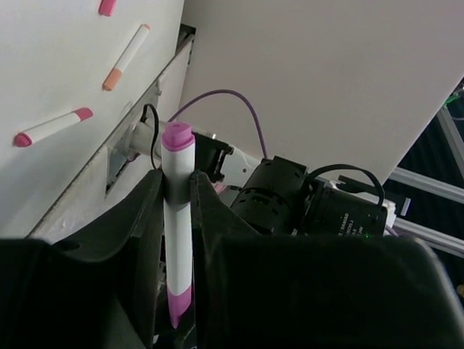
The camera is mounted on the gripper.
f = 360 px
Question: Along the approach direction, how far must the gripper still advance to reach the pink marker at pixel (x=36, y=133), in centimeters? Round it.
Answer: 13 cm.

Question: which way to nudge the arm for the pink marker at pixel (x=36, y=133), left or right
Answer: Left.

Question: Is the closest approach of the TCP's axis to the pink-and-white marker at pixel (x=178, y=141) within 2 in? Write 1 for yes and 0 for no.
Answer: 1

